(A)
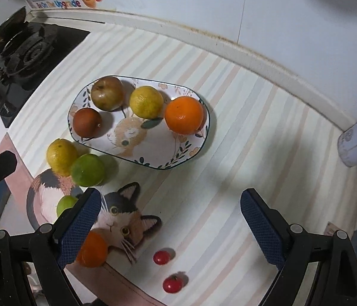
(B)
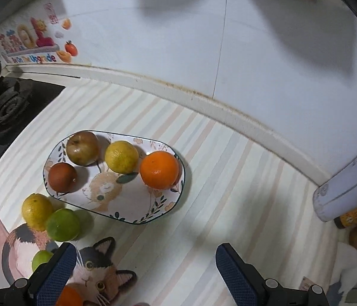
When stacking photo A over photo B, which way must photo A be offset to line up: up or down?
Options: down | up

down

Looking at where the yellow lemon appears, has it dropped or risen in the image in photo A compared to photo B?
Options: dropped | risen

risen

